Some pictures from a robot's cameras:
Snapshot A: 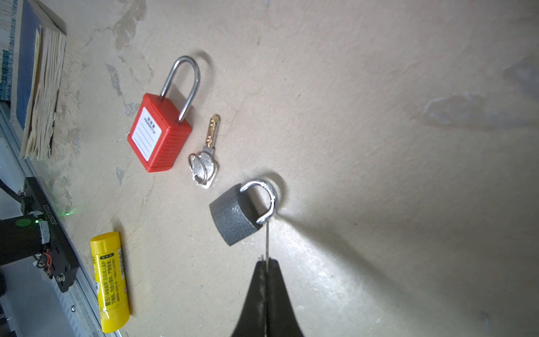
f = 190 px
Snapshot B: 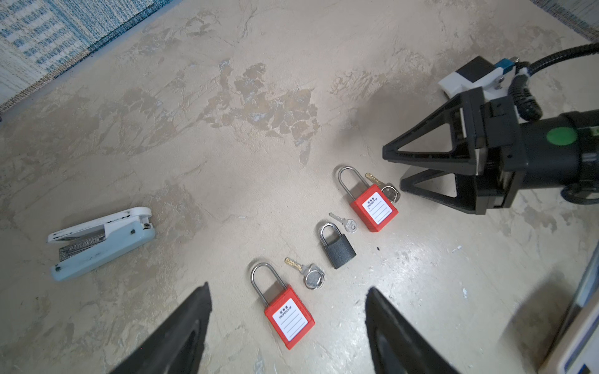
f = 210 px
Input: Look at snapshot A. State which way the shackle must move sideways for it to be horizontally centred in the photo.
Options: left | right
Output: right
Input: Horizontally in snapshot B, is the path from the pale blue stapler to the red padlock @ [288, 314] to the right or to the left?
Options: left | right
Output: right
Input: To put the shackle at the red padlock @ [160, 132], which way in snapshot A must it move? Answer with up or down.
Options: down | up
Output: down
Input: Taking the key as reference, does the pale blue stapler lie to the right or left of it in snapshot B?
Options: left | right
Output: left
